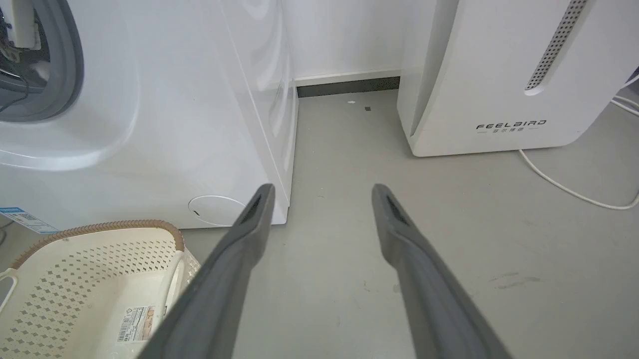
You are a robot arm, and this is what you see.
Which of the spot at column 91, row 270 and the spot at column 337, row 52 is the camera farther from?
=> The spot at column 337, row 52
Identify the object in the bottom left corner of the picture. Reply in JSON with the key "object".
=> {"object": "cream plastic basket"}
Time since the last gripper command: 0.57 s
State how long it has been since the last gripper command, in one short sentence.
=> It has been 0.57 s since the last gripper command.
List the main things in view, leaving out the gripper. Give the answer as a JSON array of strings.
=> ["washing machine", "basket", "white appliance", "white cable", "floor", "wall"]
How far does the washing machine seen at column 200, row 124 sit from the spot at column 461, row 45? Give it in cm. Round it.
=> 40 cm
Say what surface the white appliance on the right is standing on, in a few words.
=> On the grey floor.
Depth-wise, the spot at column 525, row 25 or the washing machine seen at column 200, row 124: which comes first?
=> The washing machine seen at column 200, row 124
